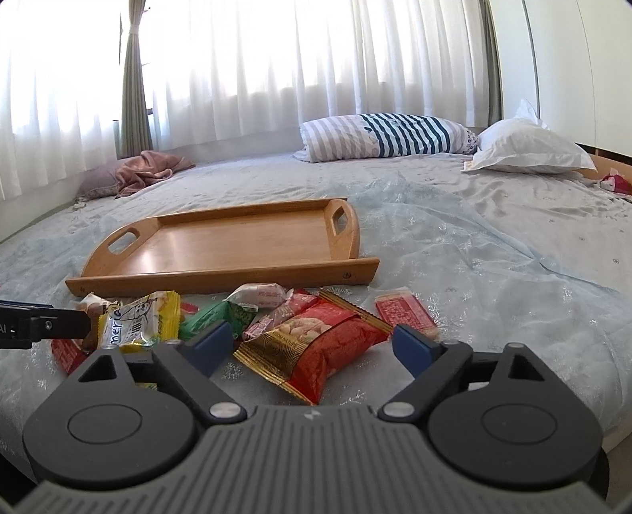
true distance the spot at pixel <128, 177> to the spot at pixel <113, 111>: 68.7 centimeters
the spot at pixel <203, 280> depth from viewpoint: 27.7 centimeters
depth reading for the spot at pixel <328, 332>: 17.1 centimeters
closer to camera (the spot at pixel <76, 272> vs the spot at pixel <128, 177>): the spot at pixel <76, 272>
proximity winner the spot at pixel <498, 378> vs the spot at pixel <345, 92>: the spot at pixel <498, 378>
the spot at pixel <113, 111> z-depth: 132.1 centimeters
